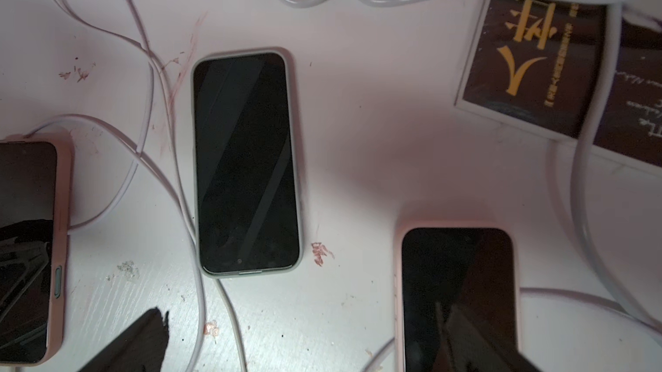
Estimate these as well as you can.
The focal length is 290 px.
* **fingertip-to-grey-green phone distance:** 0.133 m.
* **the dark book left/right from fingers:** Right 0.201 m.
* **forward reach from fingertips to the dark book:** 0.154 m.
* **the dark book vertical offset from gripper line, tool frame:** Up 0.067 m.
